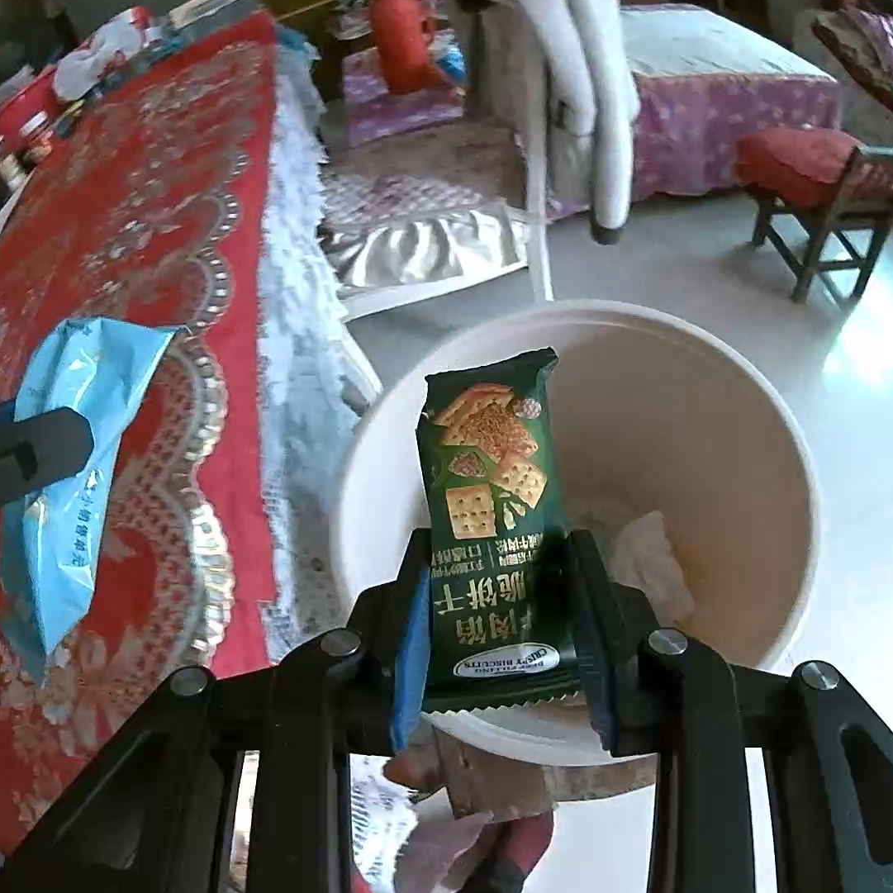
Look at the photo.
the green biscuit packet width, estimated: 30 millimeters
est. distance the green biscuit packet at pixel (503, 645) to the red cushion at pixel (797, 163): 1255 millimeters
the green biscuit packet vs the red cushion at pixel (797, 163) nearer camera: the green biscuit packet
